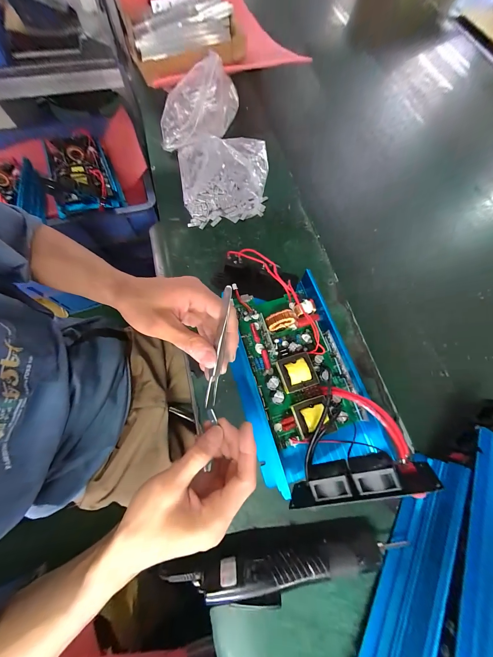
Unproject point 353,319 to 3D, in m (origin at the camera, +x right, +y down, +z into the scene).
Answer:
(0.180, -0.015, 0.376)

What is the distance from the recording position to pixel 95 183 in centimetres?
57.8

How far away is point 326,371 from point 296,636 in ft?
0.957

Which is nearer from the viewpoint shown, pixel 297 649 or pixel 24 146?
pixel 297 649

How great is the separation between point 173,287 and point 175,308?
0.020 m

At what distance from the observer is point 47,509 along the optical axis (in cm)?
36.2

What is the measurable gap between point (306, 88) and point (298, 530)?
1.158 m

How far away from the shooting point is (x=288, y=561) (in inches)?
9.57

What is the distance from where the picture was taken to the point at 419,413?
374 mm

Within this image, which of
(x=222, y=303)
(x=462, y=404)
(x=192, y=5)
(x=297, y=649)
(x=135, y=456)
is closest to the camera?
(x=222, y=303)

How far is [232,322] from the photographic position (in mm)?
215

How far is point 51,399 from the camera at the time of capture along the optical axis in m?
0.307

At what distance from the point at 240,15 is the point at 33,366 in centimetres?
90.0

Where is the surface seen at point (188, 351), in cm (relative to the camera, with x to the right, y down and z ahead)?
(-5.4, 2.2, 20.8)

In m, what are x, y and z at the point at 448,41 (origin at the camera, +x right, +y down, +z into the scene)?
(0.757, -1.077, 0.840)

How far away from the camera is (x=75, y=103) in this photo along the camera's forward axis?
0.859 meters

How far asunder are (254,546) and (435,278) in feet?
3.501

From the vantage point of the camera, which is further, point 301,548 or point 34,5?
point 34,5

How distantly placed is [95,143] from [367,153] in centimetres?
72.1

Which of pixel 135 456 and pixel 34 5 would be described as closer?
pixel 135 456

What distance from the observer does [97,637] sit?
62.8cm

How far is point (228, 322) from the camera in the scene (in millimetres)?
212

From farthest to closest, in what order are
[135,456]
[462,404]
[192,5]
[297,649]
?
1. [192,5]
2. [135,456]
3. [462,404]
4. [297,649]
